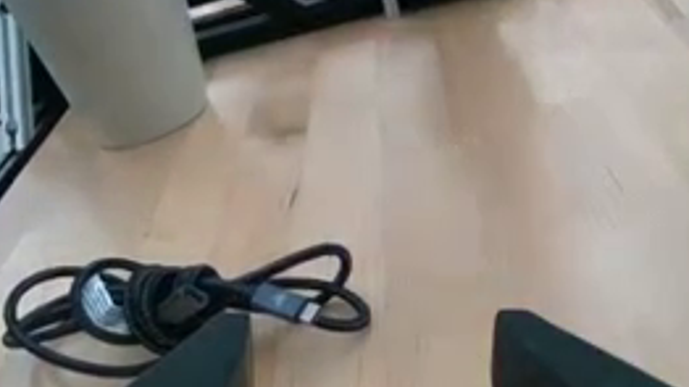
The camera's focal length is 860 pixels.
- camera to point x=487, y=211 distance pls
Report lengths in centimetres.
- 42.9 centimetres
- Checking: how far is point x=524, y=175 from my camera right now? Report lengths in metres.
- 0.449 metres
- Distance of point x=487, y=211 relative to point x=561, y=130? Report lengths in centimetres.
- 8.4 centimetres
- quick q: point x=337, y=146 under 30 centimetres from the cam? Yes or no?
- no
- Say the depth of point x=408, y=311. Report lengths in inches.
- 14.8 inches
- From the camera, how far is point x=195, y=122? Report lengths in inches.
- 25.4 inches
